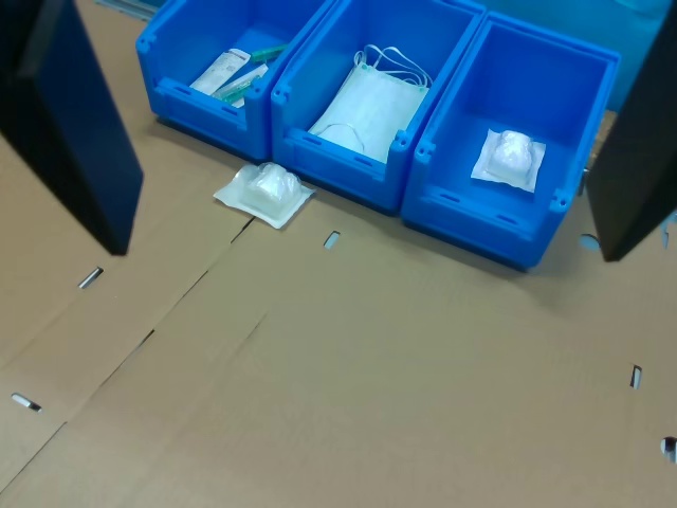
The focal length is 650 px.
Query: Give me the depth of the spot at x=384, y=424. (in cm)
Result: Roughly 54.1 centimetres
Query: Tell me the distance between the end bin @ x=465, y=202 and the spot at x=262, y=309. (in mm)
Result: Roughly 226 millimetres
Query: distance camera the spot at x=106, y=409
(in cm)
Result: Roughly 51.8 centimetres
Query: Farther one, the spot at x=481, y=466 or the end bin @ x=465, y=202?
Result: The end bin @ x=465, y=202
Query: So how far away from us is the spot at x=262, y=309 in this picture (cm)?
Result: Roughly 60.3 centimetres
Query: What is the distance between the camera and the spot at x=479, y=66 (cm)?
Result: Roughly 75.1 centimetres
